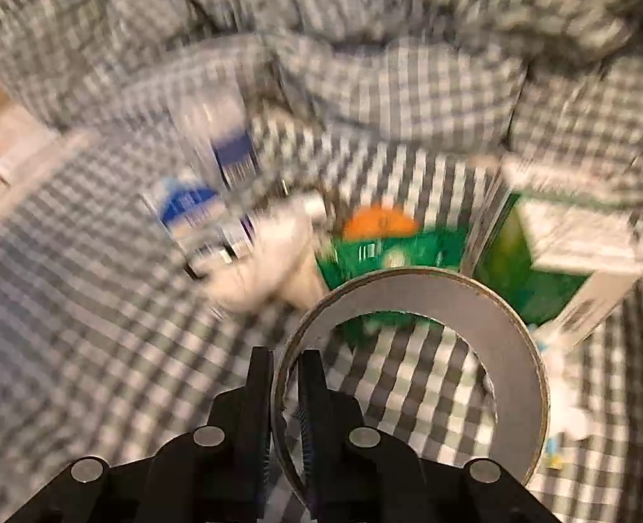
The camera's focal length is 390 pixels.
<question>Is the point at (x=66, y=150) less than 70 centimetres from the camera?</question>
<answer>Yes</answer>
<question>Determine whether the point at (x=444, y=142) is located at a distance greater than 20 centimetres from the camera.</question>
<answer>Yes</answer>
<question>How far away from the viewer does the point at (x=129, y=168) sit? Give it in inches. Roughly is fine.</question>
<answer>15 inches</answer>
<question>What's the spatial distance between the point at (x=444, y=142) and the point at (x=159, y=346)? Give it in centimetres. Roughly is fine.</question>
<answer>29 centimetres</answer>
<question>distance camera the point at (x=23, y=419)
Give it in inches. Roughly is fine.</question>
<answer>7 inches</answer>
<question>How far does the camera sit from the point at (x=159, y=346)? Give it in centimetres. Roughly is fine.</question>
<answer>23 centimetres</answer>
